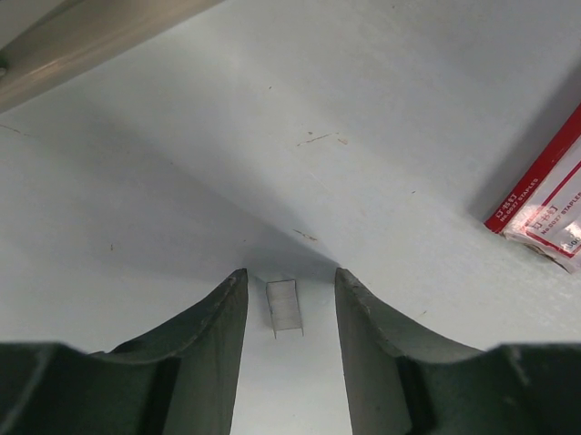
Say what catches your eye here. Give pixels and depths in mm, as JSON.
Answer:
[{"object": "bench", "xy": [272, 136], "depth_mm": 124}]

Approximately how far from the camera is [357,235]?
0.140 meters

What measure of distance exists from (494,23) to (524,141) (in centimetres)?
4.2

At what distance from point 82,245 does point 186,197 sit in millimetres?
48

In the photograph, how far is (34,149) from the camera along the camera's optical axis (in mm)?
126

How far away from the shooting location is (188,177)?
130 millimetres

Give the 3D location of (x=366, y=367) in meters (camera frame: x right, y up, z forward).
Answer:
(0.019, -0.038, 0.090)

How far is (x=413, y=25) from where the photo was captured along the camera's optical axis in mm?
111

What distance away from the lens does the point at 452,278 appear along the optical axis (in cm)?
14.7

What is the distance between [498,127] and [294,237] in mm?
83

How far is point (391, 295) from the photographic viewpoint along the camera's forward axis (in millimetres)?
150

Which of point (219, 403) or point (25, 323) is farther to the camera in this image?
point (25, 323)

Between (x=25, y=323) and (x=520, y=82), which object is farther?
(x=25, y=323)

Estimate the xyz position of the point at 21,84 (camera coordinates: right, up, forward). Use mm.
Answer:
(-85, 42, 113)

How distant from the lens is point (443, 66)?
0.381 ft

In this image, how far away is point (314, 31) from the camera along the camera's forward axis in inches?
4.40

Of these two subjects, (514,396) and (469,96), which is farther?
(469,96)
